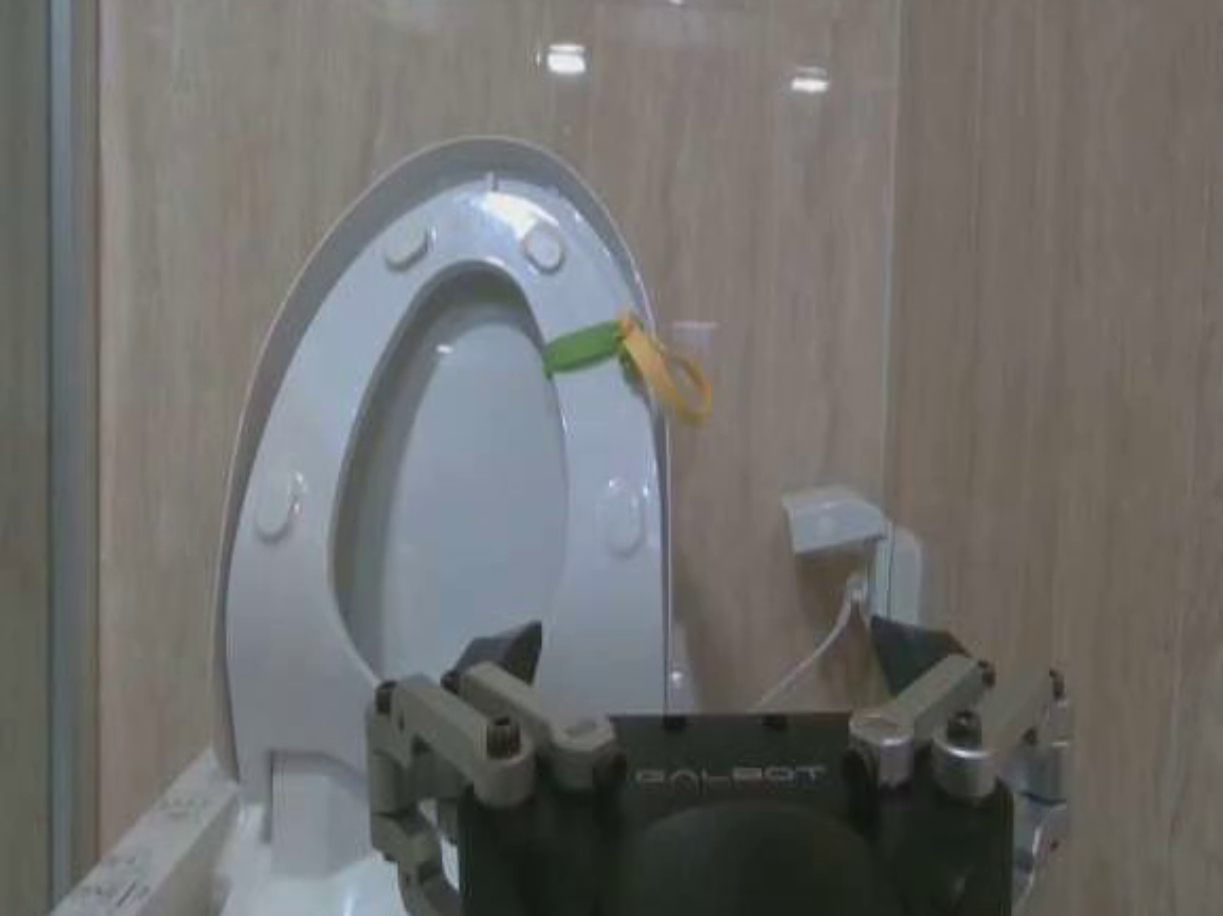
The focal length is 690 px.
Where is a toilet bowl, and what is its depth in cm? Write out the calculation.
Position in the image: (434, 493)
Endpoints: (223, 532), (665, 532)
Span in pixels = 665 - 223 = 442 px
Real span ≈ 37.8 cm
Distance from the camera = focal length × real span / span in pixels = 690 × 37.8 / 442 = 59.0 cm
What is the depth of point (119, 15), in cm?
87.9
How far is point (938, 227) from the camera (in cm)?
76.7
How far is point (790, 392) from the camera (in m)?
0.901
